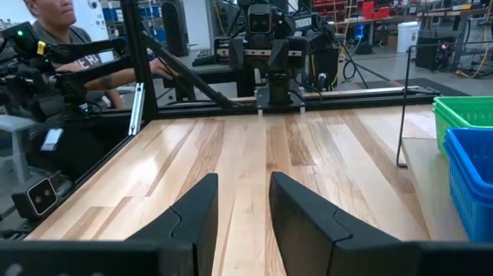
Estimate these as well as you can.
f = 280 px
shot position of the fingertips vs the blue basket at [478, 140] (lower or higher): lower
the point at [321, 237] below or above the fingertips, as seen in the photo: below
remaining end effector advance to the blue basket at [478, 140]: 15.3 cm
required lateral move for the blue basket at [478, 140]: right
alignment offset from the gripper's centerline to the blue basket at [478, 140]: right 24.1 cm, down 4.1 cm
